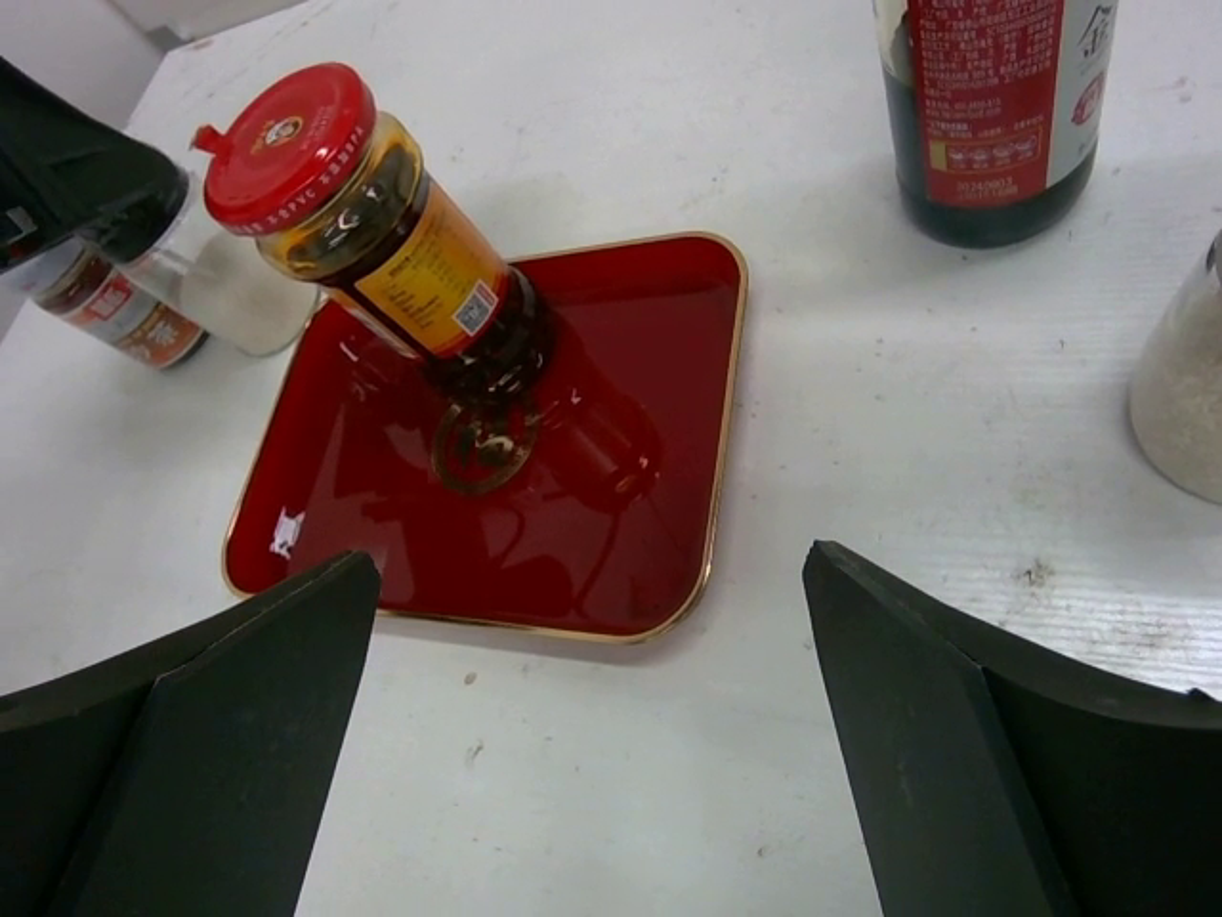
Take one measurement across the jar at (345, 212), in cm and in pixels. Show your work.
True size ~ 13.8 cm
Opposite edges: (250, 105), (506, 394)
Apparent size = sqrt((506 - 250)**2 + (394 - 105)**2) = 386 px
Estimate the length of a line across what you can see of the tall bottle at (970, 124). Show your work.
True size ~ 6.2 cm
Opposite edges: (892, 124), (1098, 124)
Apparent size = 1098 - 892 = 206 px
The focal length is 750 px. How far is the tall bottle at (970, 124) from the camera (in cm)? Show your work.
Depth = focal length * true size / apparent size = 750 * 6.2 / 206 = 22.6 cm
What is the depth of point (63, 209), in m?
0.284
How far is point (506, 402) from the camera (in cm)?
33.1
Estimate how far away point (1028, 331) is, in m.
0.254
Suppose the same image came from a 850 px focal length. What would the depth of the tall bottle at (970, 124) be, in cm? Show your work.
Depth = focal length * true size / apparent size = 850 * 6.2 / 206 = 25.6 cm
